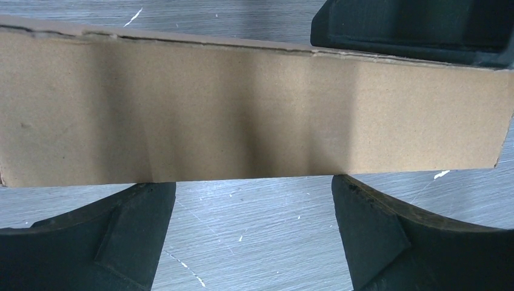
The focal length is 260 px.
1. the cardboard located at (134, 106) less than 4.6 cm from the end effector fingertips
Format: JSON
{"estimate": false}
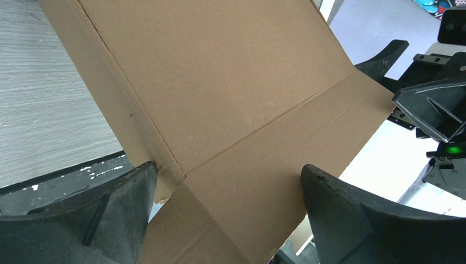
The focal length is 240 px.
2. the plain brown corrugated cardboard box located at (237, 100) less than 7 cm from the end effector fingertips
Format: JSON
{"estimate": true}
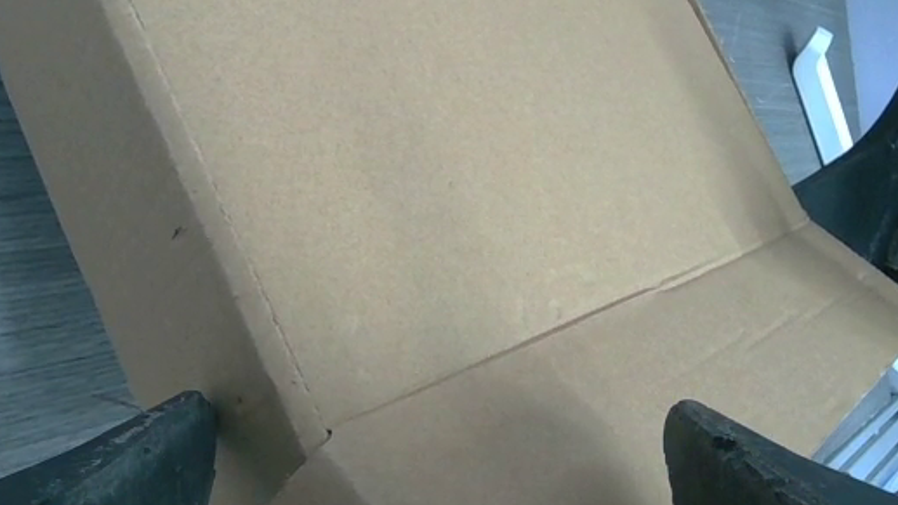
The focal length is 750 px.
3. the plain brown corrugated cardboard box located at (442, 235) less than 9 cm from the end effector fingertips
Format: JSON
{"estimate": true}
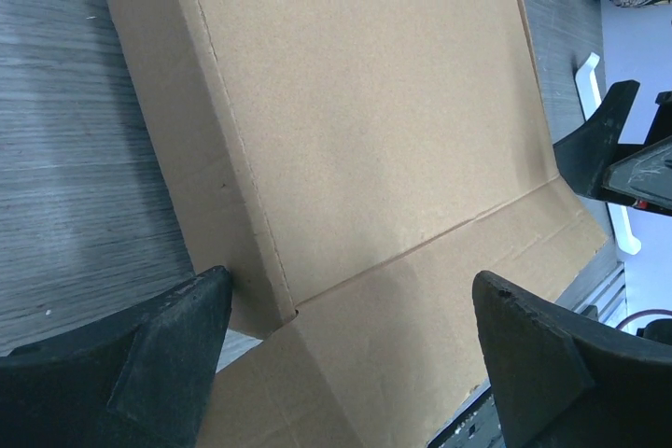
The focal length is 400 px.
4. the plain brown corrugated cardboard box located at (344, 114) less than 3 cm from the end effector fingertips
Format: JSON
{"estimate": false}
